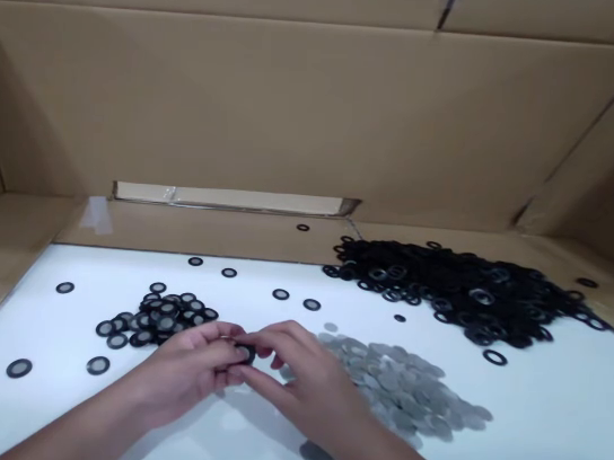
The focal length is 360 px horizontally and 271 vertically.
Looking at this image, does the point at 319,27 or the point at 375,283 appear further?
the point at 375,283

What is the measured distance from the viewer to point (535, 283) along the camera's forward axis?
69.5cm

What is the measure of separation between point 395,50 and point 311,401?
0.605 metres

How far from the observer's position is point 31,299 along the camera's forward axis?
0.412 meters

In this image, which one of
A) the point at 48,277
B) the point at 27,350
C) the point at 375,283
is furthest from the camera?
the point at 375,283

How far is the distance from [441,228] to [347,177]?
0.278 meters

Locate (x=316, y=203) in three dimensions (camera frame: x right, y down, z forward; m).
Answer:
(0.014, -0.082, 0.837)

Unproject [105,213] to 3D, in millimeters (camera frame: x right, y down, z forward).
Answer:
(-381, -37, 610)

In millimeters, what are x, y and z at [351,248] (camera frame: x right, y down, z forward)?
(67, 39, 678)

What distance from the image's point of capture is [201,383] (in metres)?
0.352

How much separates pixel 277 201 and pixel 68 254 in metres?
0.465

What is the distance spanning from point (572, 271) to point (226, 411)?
0.714 metres

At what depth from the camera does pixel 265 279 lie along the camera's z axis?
1.875ft

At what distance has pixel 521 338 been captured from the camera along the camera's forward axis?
59.6 cm

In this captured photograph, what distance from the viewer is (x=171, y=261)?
0.549 meters

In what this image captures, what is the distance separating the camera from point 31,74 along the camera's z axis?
44.4 cm

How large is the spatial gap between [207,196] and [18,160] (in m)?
0.401

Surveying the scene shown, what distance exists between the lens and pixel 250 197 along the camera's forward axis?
0.811 metres

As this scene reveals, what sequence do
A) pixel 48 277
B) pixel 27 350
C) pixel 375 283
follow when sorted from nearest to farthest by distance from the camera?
pixel 27 350
pixel 48 277
pixel 375 283

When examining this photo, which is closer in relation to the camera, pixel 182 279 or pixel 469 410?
pixel 469 410

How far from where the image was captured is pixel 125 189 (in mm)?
707

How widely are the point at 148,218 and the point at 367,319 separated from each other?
0.422m
